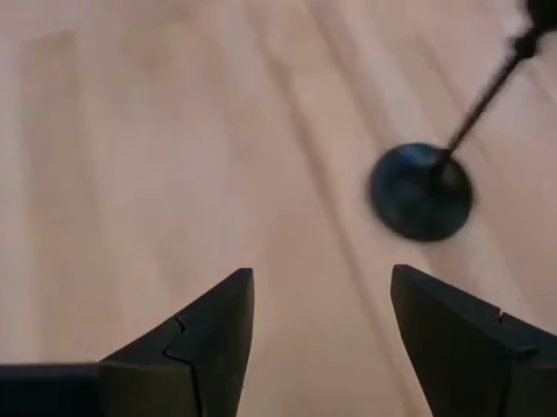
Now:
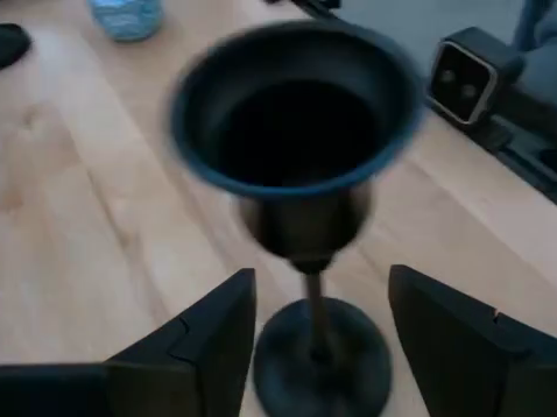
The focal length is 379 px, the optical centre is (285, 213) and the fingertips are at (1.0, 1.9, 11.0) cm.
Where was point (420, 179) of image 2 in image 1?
[532, 83]
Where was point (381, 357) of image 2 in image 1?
[469, 197]
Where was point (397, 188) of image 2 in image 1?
[516, 90]
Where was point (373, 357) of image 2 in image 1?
[464, 195]
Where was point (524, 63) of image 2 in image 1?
out of view
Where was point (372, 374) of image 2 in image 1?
[460, 205]
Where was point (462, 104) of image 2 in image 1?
out of view
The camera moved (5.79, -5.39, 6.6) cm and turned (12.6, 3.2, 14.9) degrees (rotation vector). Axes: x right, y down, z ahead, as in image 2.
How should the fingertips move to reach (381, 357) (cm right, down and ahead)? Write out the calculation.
Same point in image 1: (469, 197)
Lens distortion: small
With the camera's turn undone = (469, 197) rotated by (-12.6, -3.2, -14.9) degrees = (445, 236)
Shift in y = 236 - 357 = -121 px
Pixels from centre = 236 - 213 = 23 px
Depth = (focal length × move down - pixels from centre × move ahead) / shift = (379 × (-5.39) - 23 × 6.6) / (-121) = (-2042.81 - 151.8) / (-121) = -2194.61 / (-121) = 18.1 cm
Right of the camera = (x - centre x) × depth / focal length = (381 - 285) × 18.1 / 379 = 4.6 cm
Down from the camera = (y - centre y) × depth / focal length = (357 - 213) × 18.1 / 379 = 6.9 cm
Offset = (right, down, depth) - fingertips = (4.6, 6.9, 18.1) - (1.0, 1.9, 11.0) = (3.6, 5.0, 7.1) cm
Would the fingertips close on that exact spot? no
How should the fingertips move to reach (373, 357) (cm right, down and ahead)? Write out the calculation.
Same point in image 1: (464, 195)
Lens distortion: small
With the camera's turn undone = (464, 195) rotated by (-12.6, -3.2, -14.9) degrees = (439, 235)
Shift in y = 235 - 357 = -122 px
Pixels from centre = 235 - 213 = 22 px
Depth = (focal length × move down - pixels from centre × move ahead) / shift = (379 × (-5.39) - 22 × 6.6) / (-122) = (-2042.81 - 145.2) / (-122) = -2188.01 / (-122) = 17.9 cm
Right of the camera = (x - centre x) × depth / focal length = (373 - 285) × 17.9 / 379 = 4.2 cm
Down from the camera = (y - centre y) × depth / focal length = (357 - 213) × 17.9 / 379 = 6.8 cm
Offset = (right, down, depth) - fingertips = (4.2, 6.8, 17.9) - (1.0, 1.9, 11.0) = (3.2, 4.9, 6.9) cm
Would the fingertips close on that exact spot? no
